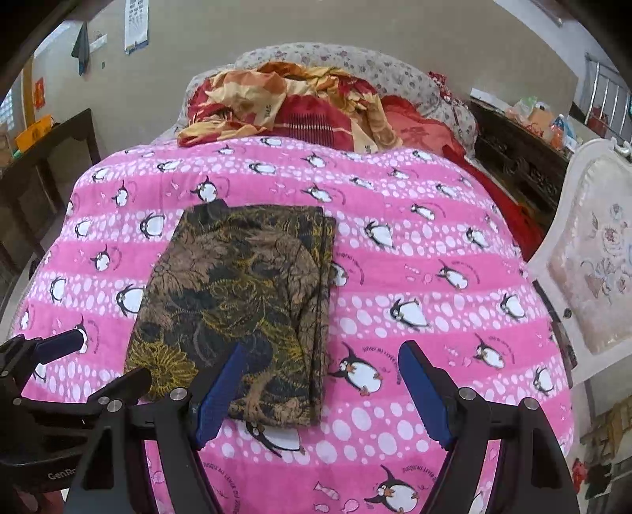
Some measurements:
What depth would a depth sensor at the camera report for the folded garment at (x=237, y=301)? [cm]
24.9 cm.
What depth would a depth sensor at the camera report for the pink penguin blanket at (x=415, y=245)? [cm]
37.1 cm.
What depth would a depth sensor at the camera report for the surface at (x=493, y=193)? [cm]
55.0 cm.
What depth would a depth sensor at the camera report for the surface at (x=244, y=220)? [cm]
33.5 cm.
What depth would a depth sensor at the camera report for the surface at (x=386, y=327)? [cm]
28.1 cm.
What depth would a depth sensor at the camera report for the surface at (x=420, y=472)? [cm]
16.7 cm.
